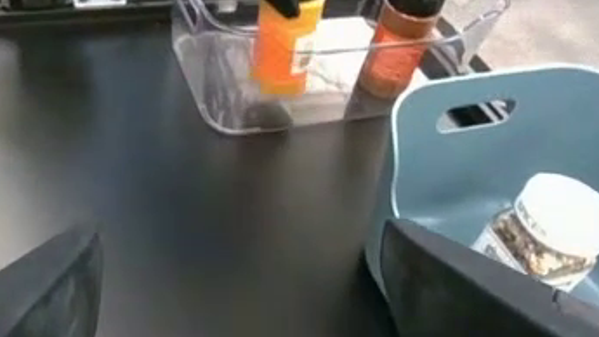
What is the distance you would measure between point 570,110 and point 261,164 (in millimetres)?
214

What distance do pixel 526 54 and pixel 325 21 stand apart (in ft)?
6.69

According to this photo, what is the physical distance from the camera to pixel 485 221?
444mm

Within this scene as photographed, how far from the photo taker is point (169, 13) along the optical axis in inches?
21.67

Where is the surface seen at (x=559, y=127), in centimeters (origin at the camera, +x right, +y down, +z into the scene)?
(17.4, -2.8, 41.6)

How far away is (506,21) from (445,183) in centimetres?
240.6

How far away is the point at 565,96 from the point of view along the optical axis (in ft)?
1.32

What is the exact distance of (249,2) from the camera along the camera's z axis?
1.954 ft

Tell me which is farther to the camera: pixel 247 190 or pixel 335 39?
pixel 335 39

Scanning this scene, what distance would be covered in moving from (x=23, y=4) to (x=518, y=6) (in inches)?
103.07

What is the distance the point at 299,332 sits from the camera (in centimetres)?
35.2

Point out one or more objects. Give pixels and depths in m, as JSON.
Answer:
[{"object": "orange spice jar", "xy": [283, 44], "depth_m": 0.413}]

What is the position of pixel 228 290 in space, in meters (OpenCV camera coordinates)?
(-0.046, 0.078, 0.360)

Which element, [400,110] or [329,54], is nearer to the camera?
[400,110]

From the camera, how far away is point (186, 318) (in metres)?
0.34

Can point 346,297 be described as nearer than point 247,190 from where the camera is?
Yes

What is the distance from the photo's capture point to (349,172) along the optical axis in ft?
1.50

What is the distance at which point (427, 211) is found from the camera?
43.4cm
